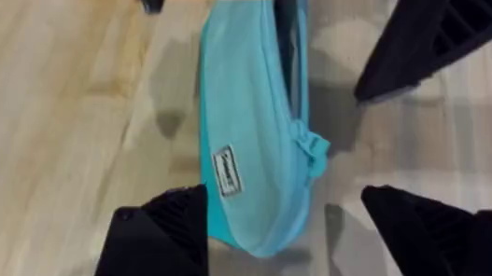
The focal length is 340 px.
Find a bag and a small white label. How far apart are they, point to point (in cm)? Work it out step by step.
Bag: pixel (262, 151), depth ~ 20.1 cm
Small white label: pixel (225, 164), depth ~ 22.8 cm
Offset in the image plane ~ 2.2 cm
Depth offset = 22.8 - 20.1 = 2.7 cm
Distance = sqrt(offset in the image plane**2 + depth offset**2) = sqrt(2.2**2 + 2.7**2) = 3.5 cm
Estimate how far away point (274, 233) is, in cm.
20.3
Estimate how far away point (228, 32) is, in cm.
23.9
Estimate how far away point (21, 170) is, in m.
0.28
